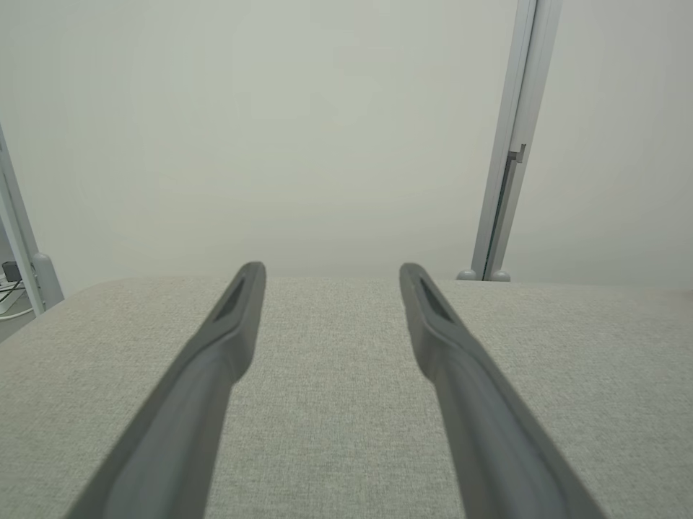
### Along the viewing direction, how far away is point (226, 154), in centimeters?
about 67.7 centimeters

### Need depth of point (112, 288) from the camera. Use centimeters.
about 45.6 centimeters

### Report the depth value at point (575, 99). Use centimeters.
about 61.3 centimeters

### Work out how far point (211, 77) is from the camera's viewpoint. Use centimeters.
about 61.8 centimeters

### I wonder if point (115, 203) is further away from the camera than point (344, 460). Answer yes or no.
yes

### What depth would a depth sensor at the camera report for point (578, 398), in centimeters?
about 26.7 centimeters

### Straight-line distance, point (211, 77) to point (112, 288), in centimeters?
about 40.3 centimeters

